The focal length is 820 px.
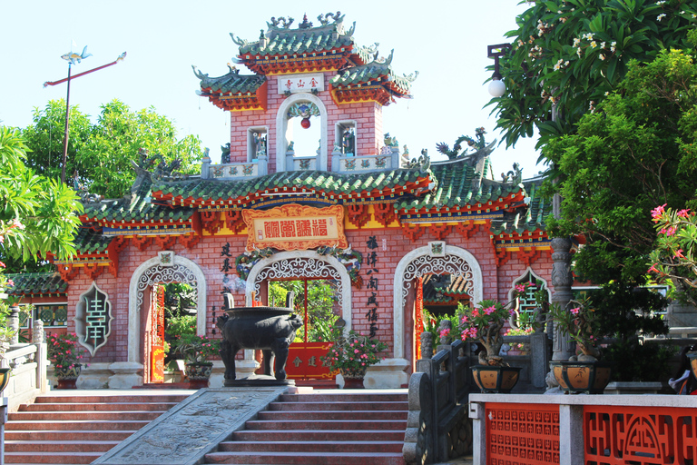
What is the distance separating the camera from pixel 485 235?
14.6 meters

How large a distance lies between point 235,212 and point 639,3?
9.71m

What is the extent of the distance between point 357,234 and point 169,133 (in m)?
13.3

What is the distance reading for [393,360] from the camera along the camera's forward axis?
47.5ft

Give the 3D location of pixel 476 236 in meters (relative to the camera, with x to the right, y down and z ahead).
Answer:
(2.29, 0.07, 14.61)

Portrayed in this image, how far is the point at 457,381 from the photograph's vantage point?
33.3 feet

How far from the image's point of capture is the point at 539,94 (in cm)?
892

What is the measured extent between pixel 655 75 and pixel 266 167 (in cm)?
984

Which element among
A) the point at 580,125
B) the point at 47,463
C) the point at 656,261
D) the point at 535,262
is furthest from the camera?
the point at 535,262

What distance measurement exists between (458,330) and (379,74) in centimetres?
655

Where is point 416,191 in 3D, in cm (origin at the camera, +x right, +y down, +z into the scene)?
(119, -73, 1442)

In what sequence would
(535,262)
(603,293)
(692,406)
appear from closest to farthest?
(692,406)
(603,293)
(535,262)

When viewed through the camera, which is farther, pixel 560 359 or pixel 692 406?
pixel 560 359

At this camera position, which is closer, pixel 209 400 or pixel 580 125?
pixel 580 125

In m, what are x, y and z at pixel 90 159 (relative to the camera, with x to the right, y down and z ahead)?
(-7.63, -2.16, 24.19)

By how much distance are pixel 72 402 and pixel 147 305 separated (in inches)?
164

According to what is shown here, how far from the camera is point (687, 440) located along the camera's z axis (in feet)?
15.3

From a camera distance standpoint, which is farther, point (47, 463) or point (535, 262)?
point (535, 262)

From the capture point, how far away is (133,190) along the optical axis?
53.2 ft

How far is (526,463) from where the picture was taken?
267 inches

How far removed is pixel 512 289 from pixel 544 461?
811 cm

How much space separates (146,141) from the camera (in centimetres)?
2497

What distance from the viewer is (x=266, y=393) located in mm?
11273
